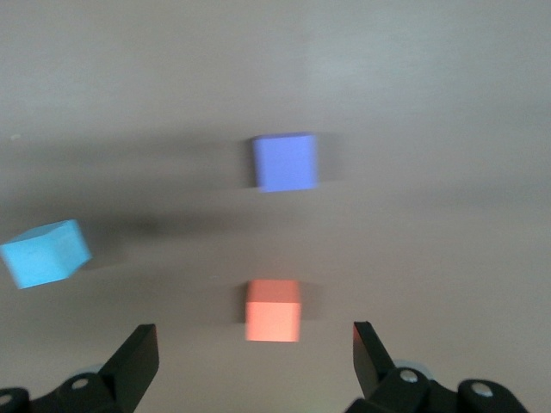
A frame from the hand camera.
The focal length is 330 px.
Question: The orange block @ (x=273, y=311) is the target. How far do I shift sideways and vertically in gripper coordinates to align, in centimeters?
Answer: 0.8 cm to the right / 10.6 cm down

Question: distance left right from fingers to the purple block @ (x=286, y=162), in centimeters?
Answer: 2.3 cm to the right

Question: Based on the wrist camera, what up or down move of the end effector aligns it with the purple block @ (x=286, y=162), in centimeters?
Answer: 8.6 cm up

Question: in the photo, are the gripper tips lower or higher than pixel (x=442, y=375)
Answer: higher

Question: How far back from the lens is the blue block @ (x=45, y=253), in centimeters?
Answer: about 39.8 cm

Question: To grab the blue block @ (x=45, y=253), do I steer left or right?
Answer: left

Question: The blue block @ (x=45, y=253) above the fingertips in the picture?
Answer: yes

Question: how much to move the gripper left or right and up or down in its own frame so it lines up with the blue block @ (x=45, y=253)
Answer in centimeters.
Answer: 26.8 cm to the left / 2.2 cm down

